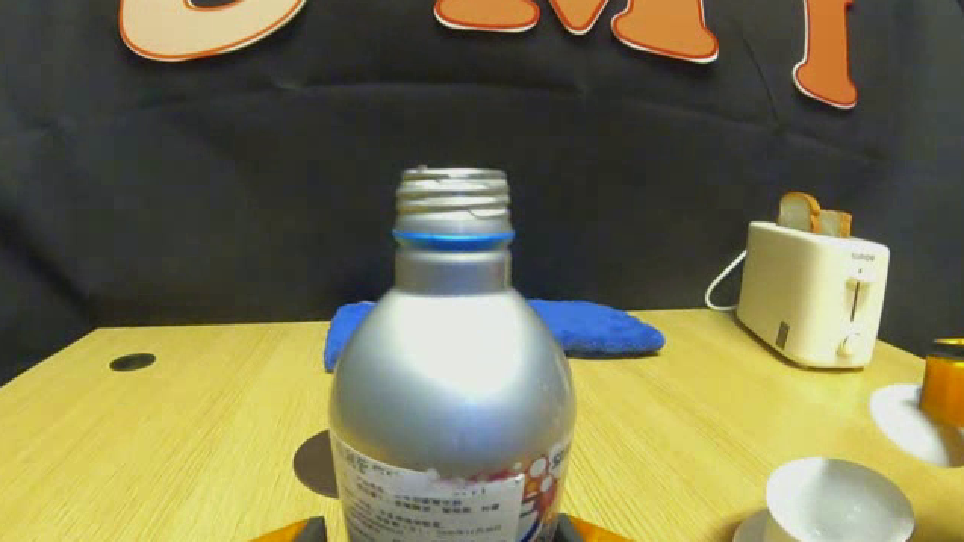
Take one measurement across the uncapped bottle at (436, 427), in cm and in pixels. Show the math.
True size ≈ 5.3 cm
Edge pixels: (330, 427), (571, 427)
Size in the image = 571 − 330 = 241 px
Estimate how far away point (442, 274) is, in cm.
9.7
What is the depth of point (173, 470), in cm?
26.7
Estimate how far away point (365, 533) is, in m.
0.11
